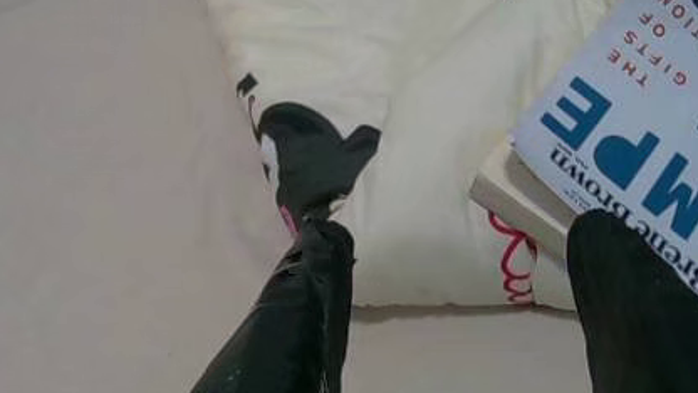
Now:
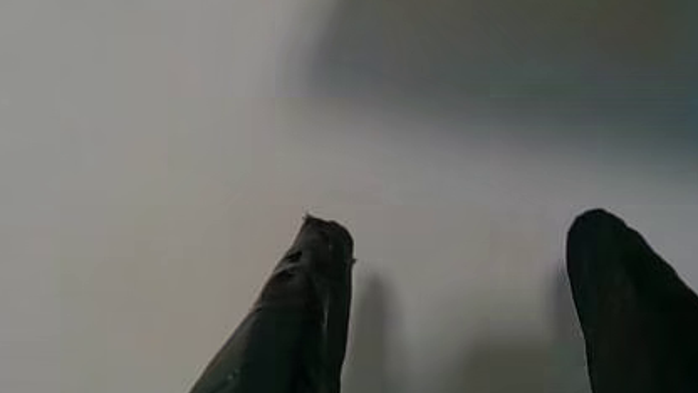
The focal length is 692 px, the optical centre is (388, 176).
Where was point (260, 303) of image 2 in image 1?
on the gripper
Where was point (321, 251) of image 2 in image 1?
on the gripper
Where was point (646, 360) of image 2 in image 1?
on the gripper
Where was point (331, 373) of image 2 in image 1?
on the gripper
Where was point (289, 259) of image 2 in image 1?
on the gripper
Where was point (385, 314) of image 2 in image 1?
out of view
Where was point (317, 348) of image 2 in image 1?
on the gripper
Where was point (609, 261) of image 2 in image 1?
on the gripper
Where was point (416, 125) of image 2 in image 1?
out of view
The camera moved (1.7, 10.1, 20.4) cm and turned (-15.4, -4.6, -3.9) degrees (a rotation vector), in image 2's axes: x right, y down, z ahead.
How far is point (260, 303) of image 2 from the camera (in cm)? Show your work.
In image 1: it moves with the camera, so can't triangulate
Depth by eye ≈ 8.2 cm
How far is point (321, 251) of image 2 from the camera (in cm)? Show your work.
In image 1: it moves with the camera, so can't triangulate
Depth by eye ≈ 9.2 cm
